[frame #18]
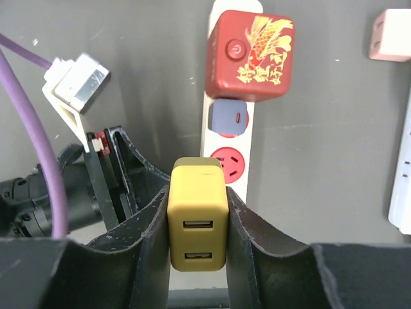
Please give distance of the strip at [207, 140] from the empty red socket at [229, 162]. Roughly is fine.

3 cm.

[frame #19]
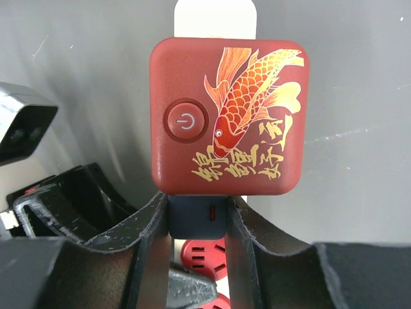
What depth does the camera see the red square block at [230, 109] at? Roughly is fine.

9 cm.

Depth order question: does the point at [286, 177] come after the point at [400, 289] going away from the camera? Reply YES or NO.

YES.

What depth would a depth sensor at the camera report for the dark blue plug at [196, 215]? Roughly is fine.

10 cm.

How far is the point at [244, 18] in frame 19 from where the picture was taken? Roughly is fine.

12 cm.

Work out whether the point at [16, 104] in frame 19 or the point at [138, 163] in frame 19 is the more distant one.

The point at [138, 163] in frame 19.

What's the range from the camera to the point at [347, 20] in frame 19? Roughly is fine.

16 cm.

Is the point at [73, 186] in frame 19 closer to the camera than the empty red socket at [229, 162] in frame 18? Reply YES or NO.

YES.

